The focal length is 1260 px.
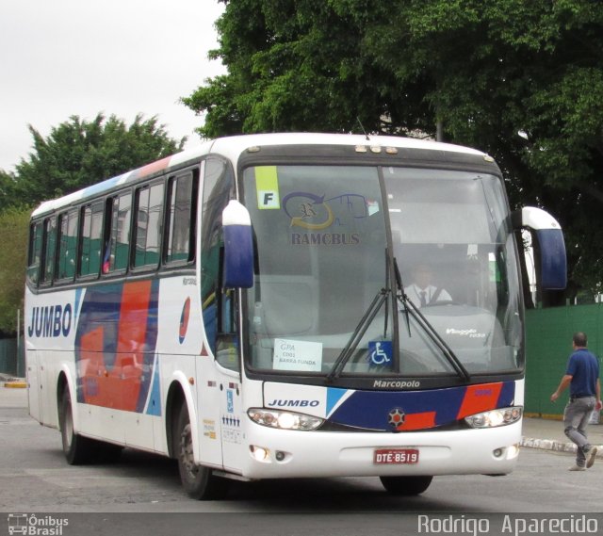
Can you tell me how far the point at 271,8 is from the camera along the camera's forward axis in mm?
29109

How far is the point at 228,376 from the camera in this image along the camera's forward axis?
10.9 meters

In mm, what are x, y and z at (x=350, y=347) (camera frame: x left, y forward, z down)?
(-407, 10414, 652)

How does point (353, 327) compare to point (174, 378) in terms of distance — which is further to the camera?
point (174, 378)

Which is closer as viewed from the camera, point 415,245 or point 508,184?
point 415,245

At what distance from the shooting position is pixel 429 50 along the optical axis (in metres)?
24.4

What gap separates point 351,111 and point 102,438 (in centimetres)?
1520

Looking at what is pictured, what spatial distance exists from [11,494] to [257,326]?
11.7 ft

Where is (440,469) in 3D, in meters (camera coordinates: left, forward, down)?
(-1.16, 10.52, 1.68)

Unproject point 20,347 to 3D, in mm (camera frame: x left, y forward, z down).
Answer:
(13295, 59781, 3741)

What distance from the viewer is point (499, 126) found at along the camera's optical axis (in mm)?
25672

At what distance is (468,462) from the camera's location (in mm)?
10609

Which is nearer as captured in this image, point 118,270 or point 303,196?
point 303,196

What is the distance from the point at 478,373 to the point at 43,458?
8445mm

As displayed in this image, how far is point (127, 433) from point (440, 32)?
12.3m

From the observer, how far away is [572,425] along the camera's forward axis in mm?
16000

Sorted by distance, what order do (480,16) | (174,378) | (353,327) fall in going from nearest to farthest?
(353,327)
(174,378)
(480,16)

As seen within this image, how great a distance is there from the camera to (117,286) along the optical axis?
14.6 meters

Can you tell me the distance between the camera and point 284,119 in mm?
29484

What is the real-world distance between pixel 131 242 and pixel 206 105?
22237mm

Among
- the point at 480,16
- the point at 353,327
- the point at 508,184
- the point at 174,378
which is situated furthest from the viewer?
the point at 508,184

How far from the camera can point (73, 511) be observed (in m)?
11.1

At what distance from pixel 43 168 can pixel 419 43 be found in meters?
43.5
